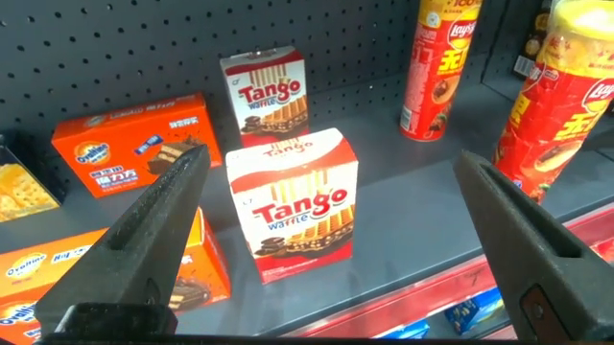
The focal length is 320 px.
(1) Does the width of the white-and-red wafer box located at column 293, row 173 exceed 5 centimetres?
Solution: yep
